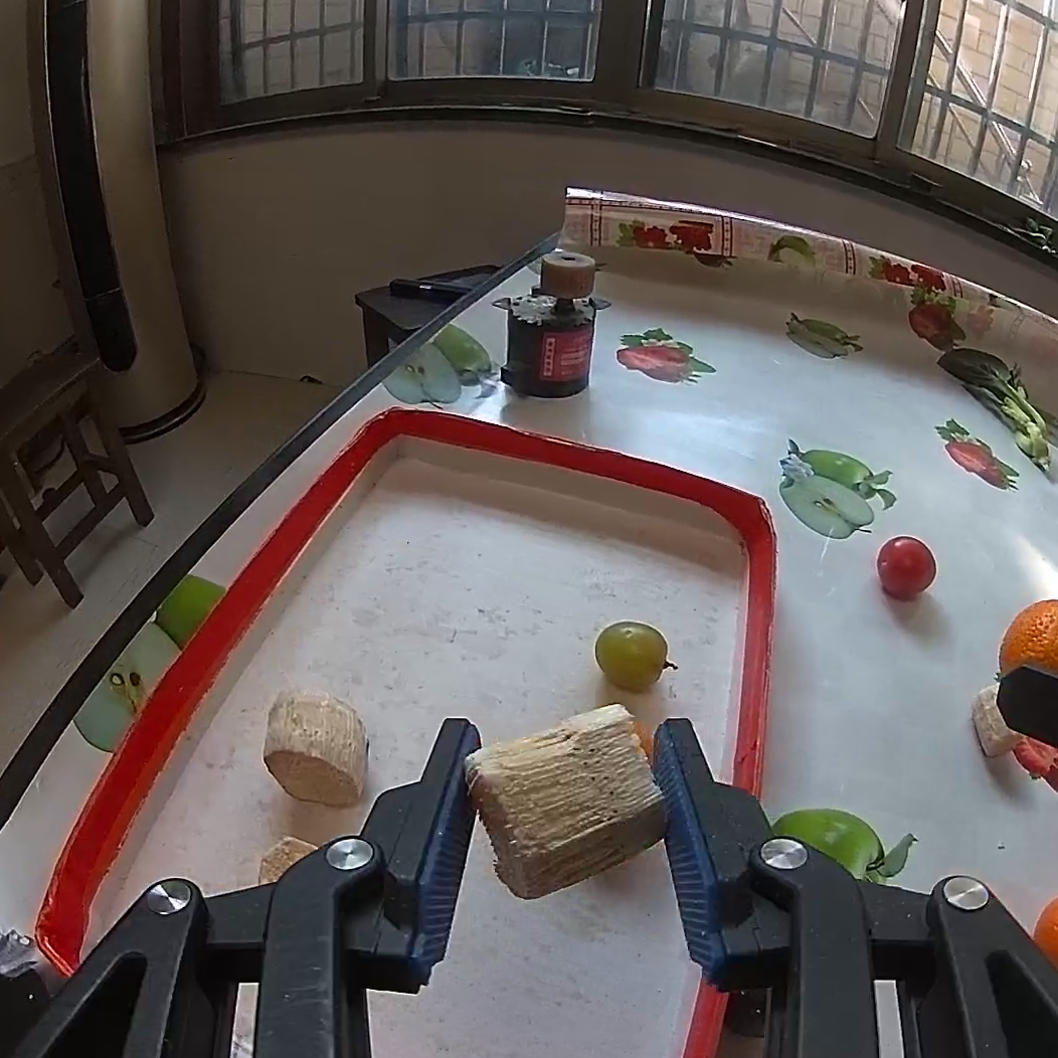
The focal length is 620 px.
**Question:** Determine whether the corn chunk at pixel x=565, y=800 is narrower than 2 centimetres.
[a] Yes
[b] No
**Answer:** [b] No

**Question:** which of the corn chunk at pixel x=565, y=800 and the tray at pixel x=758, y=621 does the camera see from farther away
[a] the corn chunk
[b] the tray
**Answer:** [b] the tray

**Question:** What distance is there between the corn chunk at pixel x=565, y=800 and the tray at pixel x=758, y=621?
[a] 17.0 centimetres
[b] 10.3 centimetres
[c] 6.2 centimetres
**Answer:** [a] 17.0 centimetres

